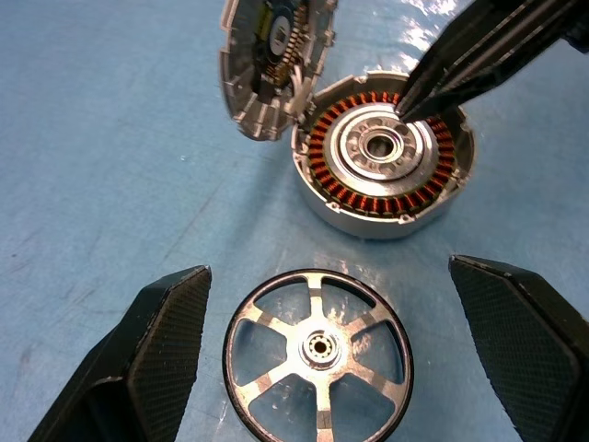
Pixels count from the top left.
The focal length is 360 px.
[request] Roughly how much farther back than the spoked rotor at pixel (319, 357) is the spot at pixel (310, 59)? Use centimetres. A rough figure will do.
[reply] That's about 3 cm.
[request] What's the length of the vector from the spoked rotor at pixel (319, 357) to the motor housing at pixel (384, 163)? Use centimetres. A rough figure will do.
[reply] Looks like 10 cm.
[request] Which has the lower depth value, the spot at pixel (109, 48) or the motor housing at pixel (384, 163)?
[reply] The motor housing at pixel (384, 163) is closer.
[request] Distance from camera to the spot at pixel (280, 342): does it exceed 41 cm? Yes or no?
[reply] No
